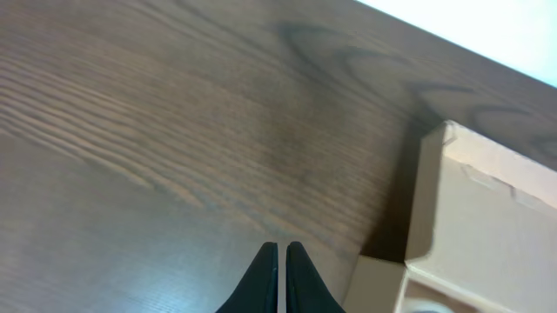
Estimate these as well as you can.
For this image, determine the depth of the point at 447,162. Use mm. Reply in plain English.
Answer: The point at 447,162 sits 291 mm from the camera.
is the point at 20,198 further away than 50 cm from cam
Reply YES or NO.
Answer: NO
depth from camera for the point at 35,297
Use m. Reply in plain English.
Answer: The point at 35,297 appears at a camera distance of 0.270 m.
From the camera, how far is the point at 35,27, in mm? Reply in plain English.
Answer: From the viewpoint of this photo, the point at 35,27 is 325 mm away.
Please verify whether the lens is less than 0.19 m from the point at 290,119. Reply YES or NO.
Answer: NO
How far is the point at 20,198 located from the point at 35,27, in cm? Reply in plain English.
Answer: The distance of the point at 20,198 from the point at 35,27 is about 19.8 cm.
